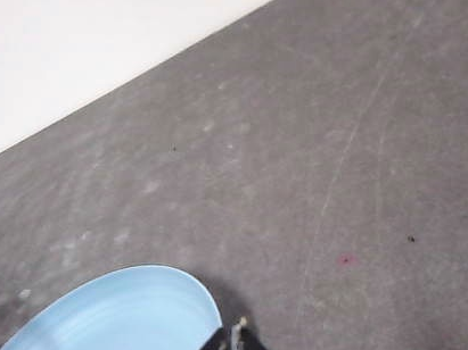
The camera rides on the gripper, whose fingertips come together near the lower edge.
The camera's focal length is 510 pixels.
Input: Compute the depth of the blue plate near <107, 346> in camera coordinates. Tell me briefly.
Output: Close to 338 millimeters.
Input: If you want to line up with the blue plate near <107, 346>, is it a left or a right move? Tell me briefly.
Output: Should be left.
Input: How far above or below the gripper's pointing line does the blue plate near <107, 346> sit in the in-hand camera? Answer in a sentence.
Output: Moving 114 millimeters down aligns it.
